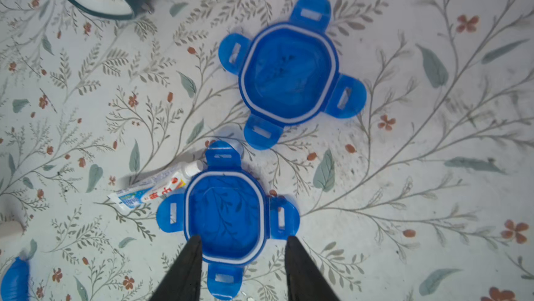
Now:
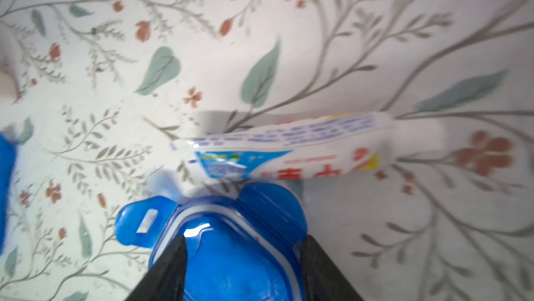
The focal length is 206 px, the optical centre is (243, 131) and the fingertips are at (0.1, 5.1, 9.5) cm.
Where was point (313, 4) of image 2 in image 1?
[142, 122]
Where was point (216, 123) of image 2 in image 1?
[125, 184]
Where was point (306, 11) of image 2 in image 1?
[140, 125]
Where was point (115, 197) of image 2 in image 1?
[91, 254]
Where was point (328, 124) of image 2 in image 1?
[167, 171]
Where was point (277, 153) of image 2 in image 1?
[149, 188]
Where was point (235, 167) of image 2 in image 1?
[134, 199]
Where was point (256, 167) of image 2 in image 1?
[142, 196]
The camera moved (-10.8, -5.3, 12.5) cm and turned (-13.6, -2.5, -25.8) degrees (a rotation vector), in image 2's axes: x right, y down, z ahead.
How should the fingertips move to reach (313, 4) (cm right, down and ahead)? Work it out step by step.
In image 1: (142, 122)
Lens distortion: small
With the camera's turn undone = (142, 122) rotated by (13.6, 2.5, 25.8) degrees = (172, 30)
Parallax in x = 172 - 313 = -141 px
Pixels from centre = 172 - 243 = -71 px
Depth = (focal length × move right - pixels from centre × move ahead) / parallax = (206 × (-10.8) - (-71) × 12.5) / (-141) = (-2224.8 - (-887.5)) / (-141) = -1337.3 / (-141) = 9.5 cm
Right of the camera ≈ 3.2 cm
Down from the camera ≈ -5.4 cm
From the fingertips = (right, down, depth) - fingertips = (3.2, -5.4, 9.5) - (0.1, 5.1, 9.5) = (3.1, -10.5, 0.0) cm
Between the fingers? no
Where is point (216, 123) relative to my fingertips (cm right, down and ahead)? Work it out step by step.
In image 1: (125, 184)
Lens distortion: small
With the camera's turn undone = (125, 184) rotated by (13.6, 2.5, 25.8) degrees = (136, 82)
Parallax in x = 136 - 216 = -80 px
Pixels from centre = 136 - 243 = -107 px
Depth = (focal length × move right - pixels from centre × move ahead) / parallax = (206 × (-10.8) - (-107) × 12.5) / (-80) = (-2224.8 - (-1337.5)) / (-80) = -887.3 / (-80) = 11.1 cm
Right of the camera = (x - centre x) × depth / focal length = (216 - 243) × 11.1 / 206 = -1.5 cm
Down from the camera = (y - centre y) × depth / focal length = (123 - 131) × 11.1 / 206 = -0.4 cm
From the fingertips = (right, down, depth) - fingertips = (-1.5, -0.4, 11.1) - (0.1, 5.1, 9.5) = (-1.6, -5.5, 1.6) cm
Between the fingers? no
